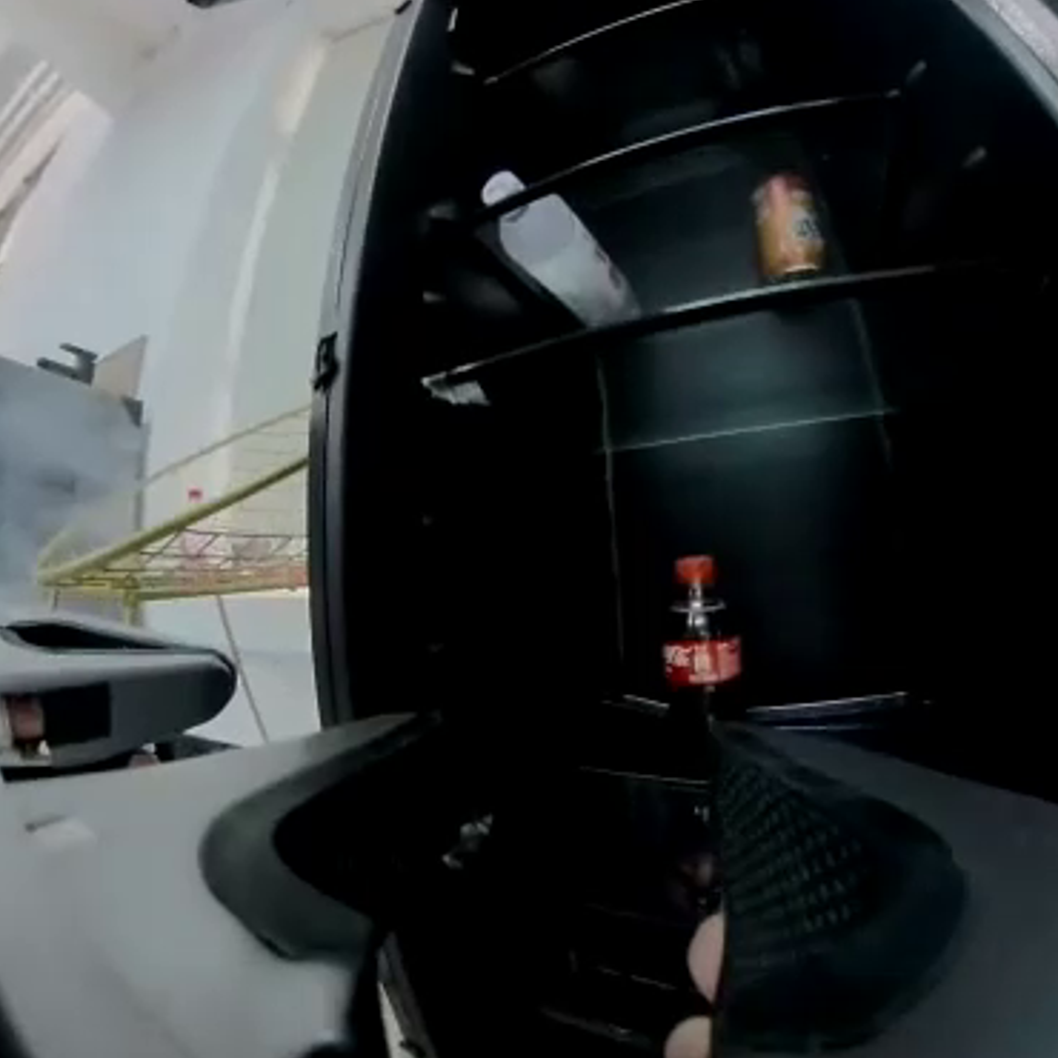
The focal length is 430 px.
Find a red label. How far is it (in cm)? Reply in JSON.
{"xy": [704, 661], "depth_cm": 28.9}
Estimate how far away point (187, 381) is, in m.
0.806
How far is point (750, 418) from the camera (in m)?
0.402
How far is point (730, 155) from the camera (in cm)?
42.2
